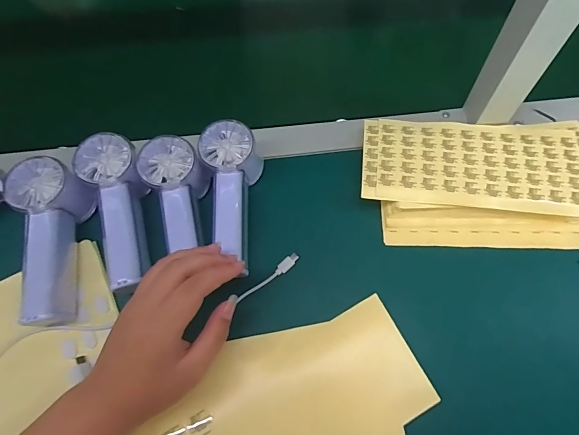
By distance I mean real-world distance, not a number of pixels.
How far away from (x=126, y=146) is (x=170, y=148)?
0.046 meters

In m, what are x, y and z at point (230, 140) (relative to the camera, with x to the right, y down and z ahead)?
(-0.056, -0.077, 0.374)

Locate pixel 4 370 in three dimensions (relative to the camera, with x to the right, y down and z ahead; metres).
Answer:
(-0.249, 0.134, 0.371)

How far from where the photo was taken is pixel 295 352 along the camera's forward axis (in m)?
0.348

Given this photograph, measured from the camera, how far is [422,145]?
384mm

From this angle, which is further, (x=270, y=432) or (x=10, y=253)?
(x=10, y=253)

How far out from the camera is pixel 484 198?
35.7 centimetres

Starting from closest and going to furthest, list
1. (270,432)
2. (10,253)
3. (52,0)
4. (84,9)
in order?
(270,432) < (10,253) < (52,0) < (84,9)

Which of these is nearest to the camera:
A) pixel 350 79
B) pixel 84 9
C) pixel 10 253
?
pixel 10 253

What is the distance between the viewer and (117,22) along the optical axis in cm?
127.4

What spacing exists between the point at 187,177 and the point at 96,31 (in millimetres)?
1173

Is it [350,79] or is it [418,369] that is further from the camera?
[350,79]

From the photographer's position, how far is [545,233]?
36.5cm

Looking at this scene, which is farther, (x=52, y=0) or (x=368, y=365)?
(x=52, y=0)

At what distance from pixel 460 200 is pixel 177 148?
0.290 meters

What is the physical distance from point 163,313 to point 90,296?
14.4cm

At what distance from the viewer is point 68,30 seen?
1166mm

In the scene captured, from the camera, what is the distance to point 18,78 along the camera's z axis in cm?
111.5

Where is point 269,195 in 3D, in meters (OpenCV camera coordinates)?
(-0.020, -0.026, 0.415)

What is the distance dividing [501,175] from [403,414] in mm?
249

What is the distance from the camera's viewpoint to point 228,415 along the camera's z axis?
330 mm

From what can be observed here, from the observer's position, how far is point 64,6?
3.631ft

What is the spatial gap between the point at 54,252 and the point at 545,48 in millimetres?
484
